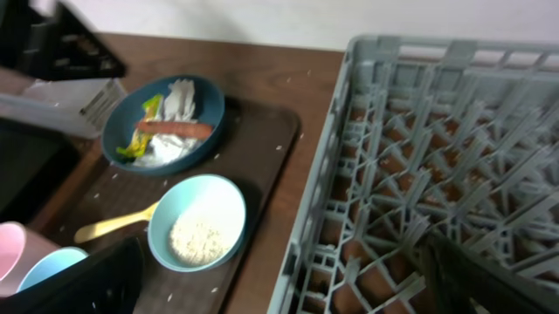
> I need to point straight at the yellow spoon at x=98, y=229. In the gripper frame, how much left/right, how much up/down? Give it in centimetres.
To line the gripper up with the yellow spoon at x=98, y=229 in its own frame, it should move 25.5 cm to the left and 19.1 cm down.
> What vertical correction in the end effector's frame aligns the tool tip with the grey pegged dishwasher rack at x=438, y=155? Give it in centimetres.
You'd move 8.2 cm down.
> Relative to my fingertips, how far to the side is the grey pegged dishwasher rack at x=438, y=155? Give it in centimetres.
Looks like 20.9 cm to the right.
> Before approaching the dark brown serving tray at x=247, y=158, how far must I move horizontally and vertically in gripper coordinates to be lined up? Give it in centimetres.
Shift 4.7 cm to the left and 11.4 cm down.
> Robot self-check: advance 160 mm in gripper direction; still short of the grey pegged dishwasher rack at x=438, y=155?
Yes.
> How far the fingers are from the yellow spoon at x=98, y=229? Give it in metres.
Something like 0.402 m.
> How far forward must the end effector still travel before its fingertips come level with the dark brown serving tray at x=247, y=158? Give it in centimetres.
Around 32.4 cm forward.
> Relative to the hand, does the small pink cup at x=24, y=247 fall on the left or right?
left
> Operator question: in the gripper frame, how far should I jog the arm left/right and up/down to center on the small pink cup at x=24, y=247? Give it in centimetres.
In the tool frame, pointing the fingers straight at the small pink cup at x=24, y=247 calls for a shift of 28.3 cm to the left and 15.2 cm down.
